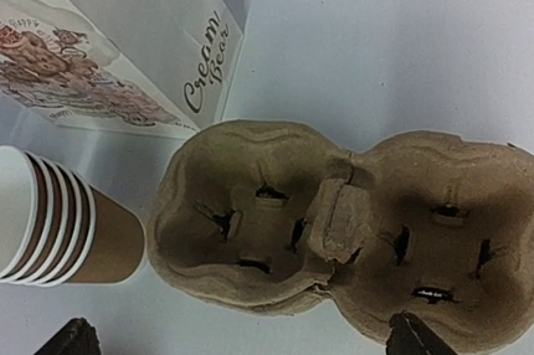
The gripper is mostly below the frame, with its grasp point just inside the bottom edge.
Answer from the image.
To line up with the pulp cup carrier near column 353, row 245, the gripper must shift right.
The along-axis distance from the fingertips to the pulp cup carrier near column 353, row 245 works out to 8.6 cm.
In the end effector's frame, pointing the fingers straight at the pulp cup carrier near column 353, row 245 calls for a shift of 5.3 cm right and 4.7 cm down.
